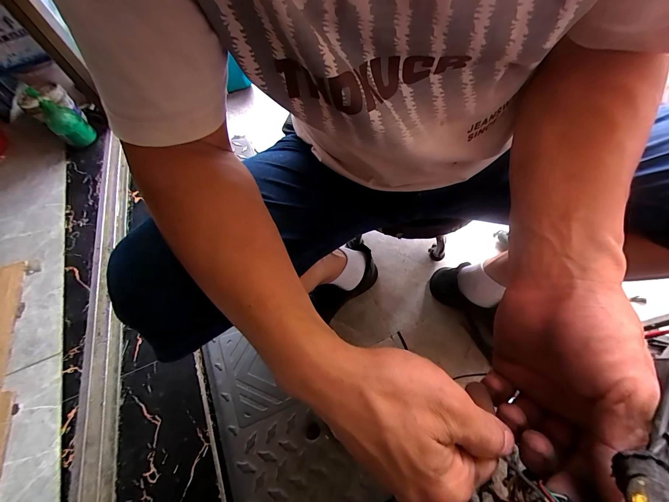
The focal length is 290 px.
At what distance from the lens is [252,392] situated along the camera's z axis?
56.0cm

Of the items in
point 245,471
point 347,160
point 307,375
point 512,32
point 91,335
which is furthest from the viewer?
point 91,335

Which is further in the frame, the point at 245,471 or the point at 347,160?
the point at 245,471

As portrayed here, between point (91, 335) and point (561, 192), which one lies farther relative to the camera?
point (91, 335)

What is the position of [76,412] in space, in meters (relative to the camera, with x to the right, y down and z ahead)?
(-0.492, 0.307, 0.550)

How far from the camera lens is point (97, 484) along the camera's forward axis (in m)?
0.492

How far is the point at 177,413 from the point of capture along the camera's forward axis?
537 millimetres

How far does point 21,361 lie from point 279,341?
750 mm

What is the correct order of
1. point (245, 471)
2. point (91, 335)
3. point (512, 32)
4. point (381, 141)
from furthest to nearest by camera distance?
point (91, 335) → point (245, 471) → point (381, 141) → point (512, 32)

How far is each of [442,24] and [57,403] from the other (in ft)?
2.770

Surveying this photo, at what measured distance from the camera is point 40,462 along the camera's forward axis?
0.519 metres

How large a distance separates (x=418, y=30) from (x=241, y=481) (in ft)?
2.158

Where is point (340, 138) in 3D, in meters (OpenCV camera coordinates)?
(0.007, -0.117, 0.300)

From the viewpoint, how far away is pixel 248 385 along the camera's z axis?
1.859ft

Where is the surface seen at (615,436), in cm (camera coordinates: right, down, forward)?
(15.7, 10.4, 16.2)

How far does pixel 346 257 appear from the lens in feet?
1.852

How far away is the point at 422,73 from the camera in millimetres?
263

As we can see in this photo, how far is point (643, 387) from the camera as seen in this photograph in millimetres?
159

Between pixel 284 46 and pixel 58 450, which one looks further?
pixel 58 450

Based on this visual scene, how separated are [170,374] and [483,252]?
75.9 cm

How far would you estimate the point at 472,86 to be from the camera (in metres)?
0.276

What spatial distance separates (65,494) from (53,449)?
0.274 ft

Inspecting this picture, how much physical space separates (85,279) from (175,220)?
65.6 centimetres
